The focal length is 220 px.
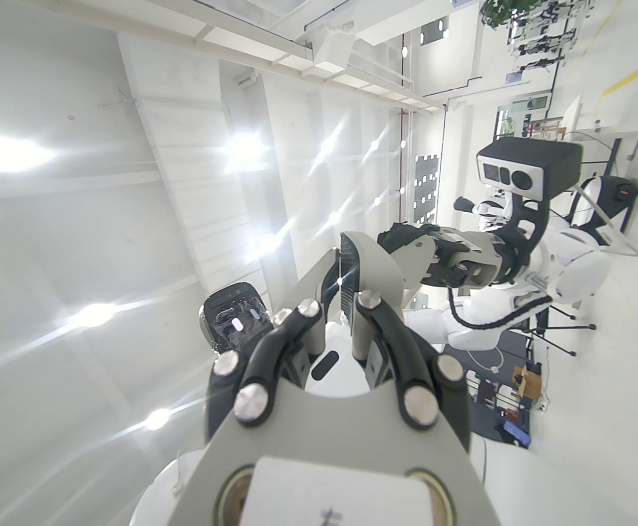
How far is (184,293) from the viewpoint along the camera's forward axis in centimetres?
430.1

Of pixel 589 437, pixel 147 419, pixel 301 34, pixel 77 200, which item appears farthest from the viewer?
pixel 301 34

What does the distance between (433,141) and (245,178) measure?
240.44 inches

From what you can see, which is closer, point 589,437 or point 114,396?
point 589,437

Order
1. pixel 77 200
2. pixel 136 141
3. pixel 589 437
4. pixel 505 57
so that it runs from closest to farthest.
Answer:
pixel 589 437 < pixel 77 200 < pixel 136 141 < pixel 505 57

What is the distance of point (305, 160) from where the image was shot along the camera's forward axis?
5.672 metres

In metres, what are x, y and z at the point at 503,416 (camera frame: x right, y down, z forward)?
(2.797, 2.886, 3.767)

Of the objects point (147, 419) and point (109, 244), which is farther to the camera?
point (147, 419)

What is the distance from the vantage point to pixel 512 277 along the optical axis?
0.242 metres

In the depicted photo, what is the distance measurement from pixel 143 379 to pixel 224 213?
130.95 inches

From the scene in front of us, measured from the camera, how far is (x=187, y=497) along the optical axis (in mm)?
45

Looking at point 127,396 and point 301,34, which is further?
point 301,34

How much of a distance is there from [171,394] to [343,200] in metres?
5.915

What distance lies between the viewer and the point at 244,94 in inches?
186.38

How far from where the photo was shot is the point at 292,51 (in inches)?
173.26

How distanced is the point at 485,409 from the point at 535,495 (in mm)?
5078

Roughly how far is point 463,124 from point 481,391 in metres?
6.931

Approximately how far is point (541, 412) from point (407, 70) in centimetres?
840.6

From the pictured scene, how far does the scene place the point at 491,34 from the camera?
17.311 ft

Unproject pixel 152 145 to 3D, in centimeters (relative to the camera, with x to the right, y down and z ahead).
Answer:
(-310.6, -169.1, 372.0)

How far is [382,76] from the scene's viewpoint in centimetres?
623.1

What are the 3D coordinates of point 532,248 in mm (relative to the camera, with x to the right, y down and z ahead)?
(199, 2, 228)

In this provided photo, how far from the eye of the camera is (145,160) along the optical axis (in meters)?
3.732
